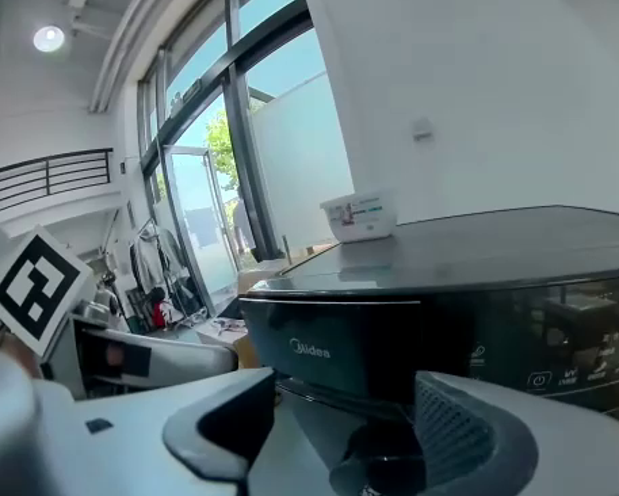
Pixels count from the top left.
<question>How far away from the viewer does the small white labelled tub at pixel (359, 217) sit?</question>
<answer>Roughly 15.3 in</answer>
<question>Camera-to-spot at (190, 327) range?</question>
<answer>Roughly 96.9 in</answer>
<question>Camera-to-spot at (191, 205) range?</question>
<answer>Roughly 108.0 in</answer>
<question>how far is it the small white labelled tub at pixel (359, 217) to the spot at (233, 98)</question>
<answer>Roughly 75.7 in</answer>
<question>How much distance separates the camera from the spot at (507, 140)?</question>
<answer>Roughly 22.4 in</answer>
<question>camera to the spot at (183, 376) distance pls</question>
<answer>Roughly 4.0 in</answer>
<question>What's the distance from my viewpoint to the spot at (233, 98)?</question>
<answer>Roughly 63.4 in</answer>
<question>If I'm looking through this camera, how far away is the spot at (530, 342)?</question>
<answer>Roughly 2.9 in</answer>
